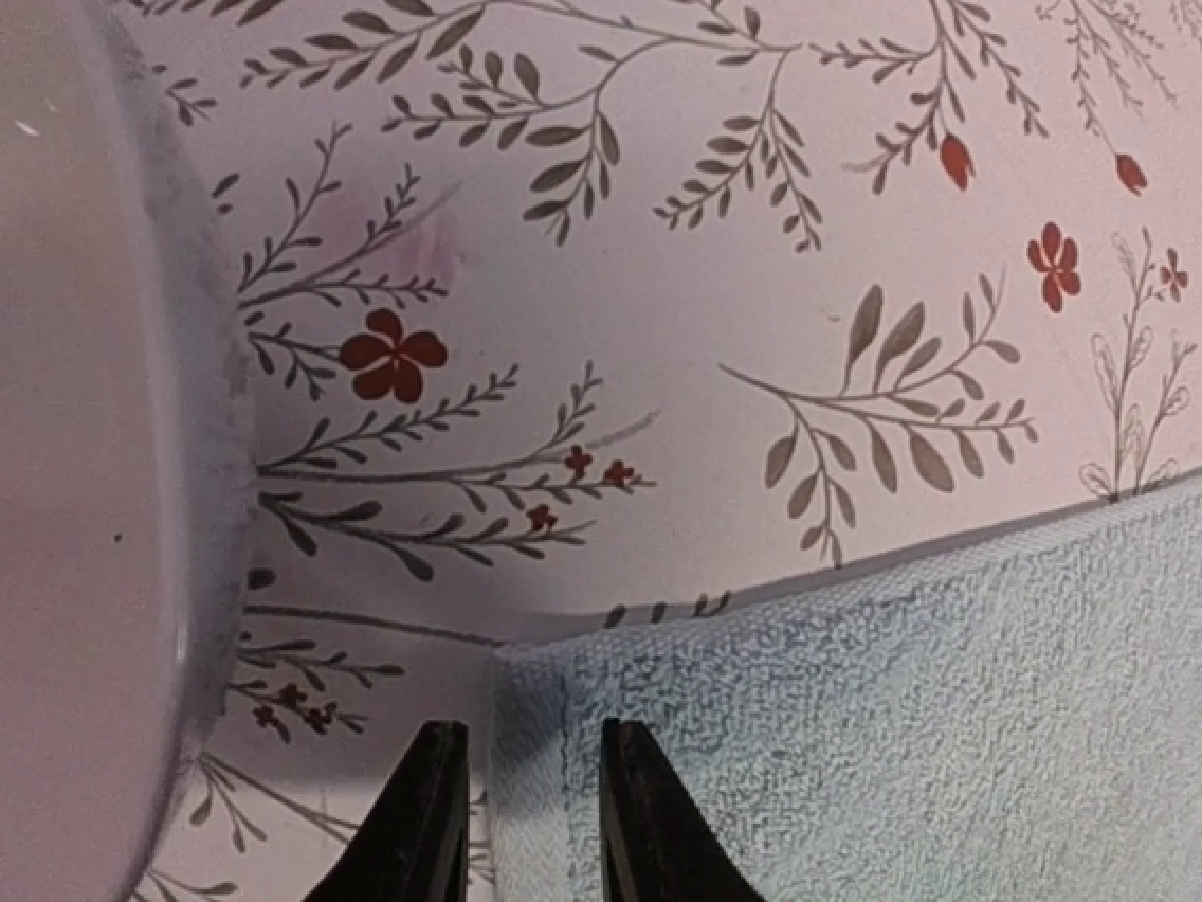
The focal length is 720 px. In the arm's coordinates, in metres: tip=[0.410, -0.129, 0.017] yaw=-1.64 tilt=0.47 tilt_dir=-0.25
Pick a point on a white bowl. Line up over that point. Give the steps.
White bowl: pixel (58, 475)
Where the gripper would land: (527, 713)
Gap right in the image ≈ -0.072 m
Gap up in the image ≈ 0.038 m
Image right, in the arm's axes = (cos(yaw), sin(yaw)) = (cos(-1.64), sin(-1.64)) = (-0.069, -0.998)
Image up, in the arm's axes = (-sin(yaw), cos(yaw)) = (0.998, -0.069)
Move = gap right × image right + gap up × image up = -0.072 × (-0.069, -0.998) + 0.038 × (0.998, -0.069) = (0.043, 0.069) m
Target = tip + move = (0.410, -0.129) + (0.043, 0.069) = (0.453, -0.060) m
Distance to move = √(0.043² + 0.069²) = 0.081 m
Already lined up (within 0.02 m)? 0.081 ≥ 0.02, so no
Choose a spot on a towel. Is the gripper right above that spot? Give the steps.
Towel: pixel (978, 725)
Where the gripper would land: (527, 713)
Gap right in the image ≈ 0.091 m
Gap up in the image ≈ -0.017 m
Image right, in the arm's axes = (cos(yaw), sin(yaw)) = (cos(-1.64), sin(-1.64)) = (-0.069, -0.998)
Image up, in the arm's axes = (-sin(yaw), cos(yaw)) = (0.998, -0.069)
Move = gap right × image right + gap up × image up = 0.091 × (-0.069, -0.998) + (-0.017) × (0.998, -0.069) = (-0.023, -0.090) m
Target = tip + move = (0.410, -0.129) + (-0.023, -0.090) = (0.387, -0.219) m
Distance to move = √((-0.023)² + (-0.090)²) = 0.093 m
Lined up (within 0.02 m)? 0.093 ≥ 0.02, so no
